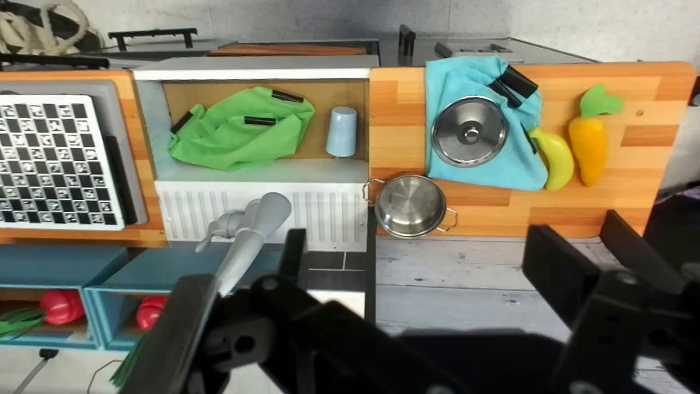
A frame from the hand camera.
- What is the maximum extent of the lime-green cloth near 217,143?
- Around 24.9 cm, longest side.
- How far into the scene is the lime-green cloth near 217,143, counting from the camera?
- 64.3 cm, roughly.
- What distance separates the light blue towel from the camera?
- The camera is 50.4 cm from the light blue towel.
